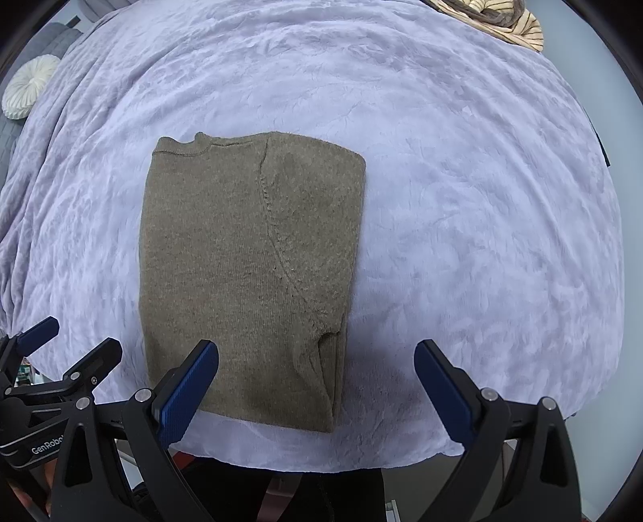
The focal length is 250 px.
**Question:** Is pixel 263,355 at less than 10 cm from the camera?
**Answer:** No.

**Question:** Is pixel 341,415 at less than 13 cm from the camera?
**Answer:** No.

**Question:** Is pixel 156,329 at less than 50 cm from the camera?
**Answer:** Yes.

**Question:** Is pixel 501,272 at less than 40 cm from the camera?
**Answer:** Yes.

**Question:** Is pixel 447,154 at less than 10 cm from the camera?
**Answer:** No.

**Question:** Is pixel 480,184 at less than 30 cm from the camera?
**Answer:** Yes.

